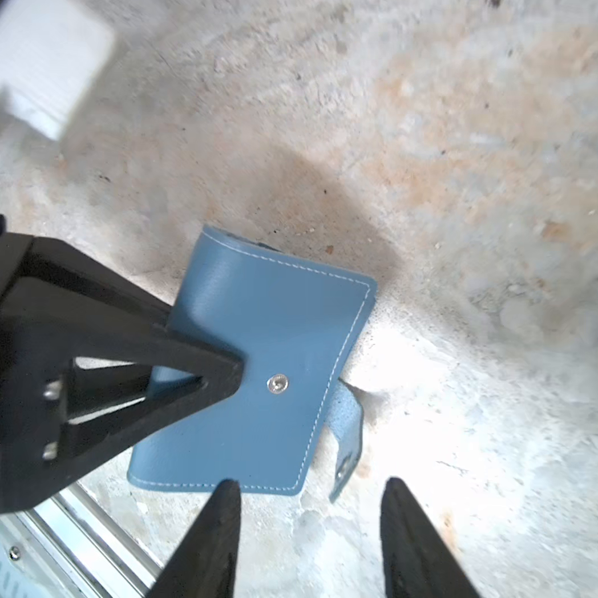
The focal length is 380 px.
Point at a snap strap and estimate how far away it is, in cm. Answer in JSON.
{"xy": [347, 434], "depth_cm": 17.3}
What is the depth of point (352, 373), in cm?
17.8
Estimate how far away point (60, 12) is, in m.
0.086
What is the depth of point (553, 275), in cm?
14.4
